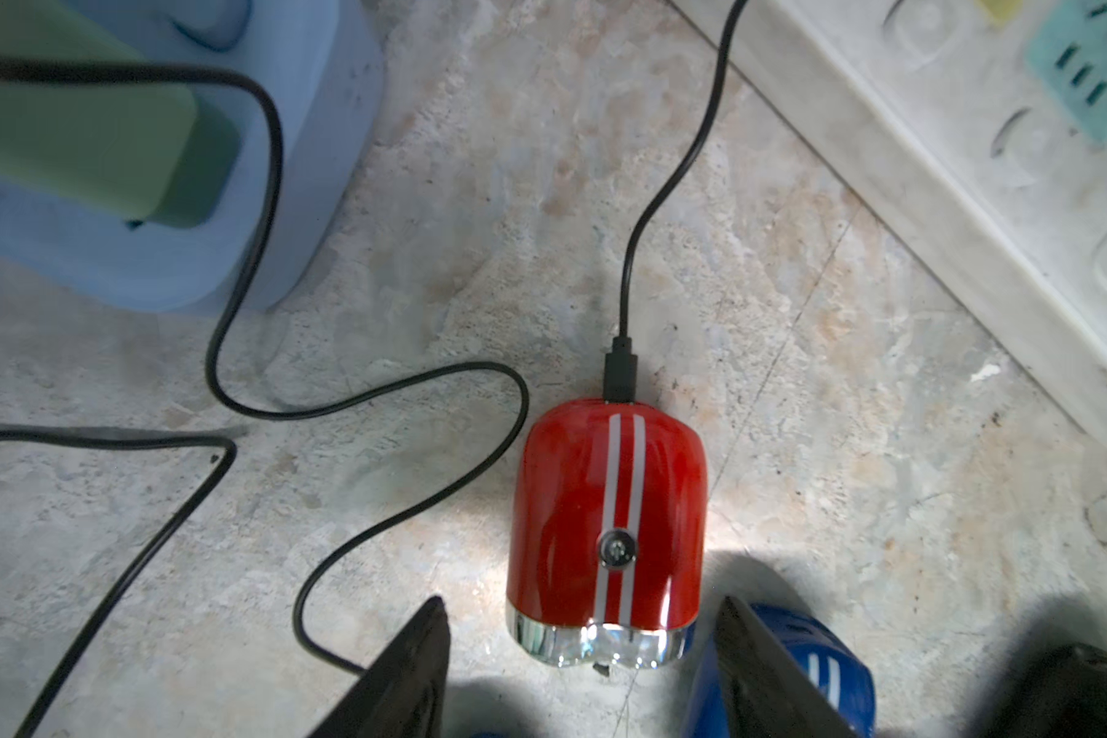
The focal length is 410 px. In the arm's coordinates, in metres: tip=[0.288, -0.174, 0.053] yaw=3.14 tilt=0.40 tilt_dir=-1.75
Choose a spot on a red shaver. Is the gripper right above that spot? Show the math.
Red shaver: at (606, 511)
Going straight down, the gripper lands at: (581, 596)
Offset right in the image ≈ 0.006 m
Offset up in the image ≈ 0.018 m
Image right, in the arm's axes = (cos(yaw), sin(yaw)) = (cos(3.14), sin(3.14)) = (-1.000, 0.002)
Image up, in the arm's axes = (-sin(yaw), cos(yaw)) = (-0.002, -1.000)
Move = offset right × image right + offset up × image up = 0.006 × (-1.000, 0.002) + 0.018 × (-0.002, -1.000) = (-0.006, -0.018) m
Goal = tip + move = (0.288, -0.174) + (-0.006, -0.018) = (0.282, -0.192) m
Distance to move = √((-0.006)² + (-0.018)²) = 0.019 m
Lined up (within 0.02 m)? 0.019 < 0.02, so yes
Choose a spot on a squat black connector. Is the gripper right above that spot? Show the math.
Squat black connector: at (620, 374)
Going straight down, the gripper lands at: (581, 596)
Offset right in the image ≈ 0.013 m
Offset up in the image ≈ 0.048 m
Image right, in the arm's axes = (cos(yaw), sin(yaw)) = (cos(3.14), sin(3.14)) = (-1.000, 0.002)
Image up, in the arm's axes = (-sin(yaw), cos(yaw)) = (-0.002, -1.000)
Move = offset right × image right + offset up × image up = 0.013 × (-1.000, 0.002) + 0.048 × (-0.002, -1.000) = (-0.013, -0.048) m
Goal = tip + move = (0.288, -0.174) + (-0.013, -0.048) = (0.275, -0.222) m
Distance to move = √((-0.013)² + (-0.048)²) = 0.050 m
Lined up (within 0.02 m)? 0.050 ≥ 0.02, so no
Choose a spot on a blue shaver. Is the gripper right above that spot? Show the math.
Blue shaver: at (849, 679)
Going straight down, the gripper lands at: (581, 596)
Offset right in the image ≈ 0.080 m
Offset up in the image ≈ -0.037 m
Image right, in the arm's axes = (cos(yaw), sin(yaw)) = (cos(3.14), sin(3.14)) = (-1.000, 0.002)
Image up, in the arm's axes = (-sin(yaw), cos(yaw)) = (-0.002, -1.000)
Move = offset right × image right + offset up × image up = 0.080 × (-1.000, 0.002) + (-0.037) × (-0.002, -1.000) = (-0.080, 0.037) m
Goal = tip + move = (0.288, -0.174) + (-0.080, 0.037) = (0.208, -0.137) m
Distance to move = √((-0.080)² + 0.037²) = 0.088 m
Lined up (within 0.02 m)? 0.088 ≥ 0.02, so no
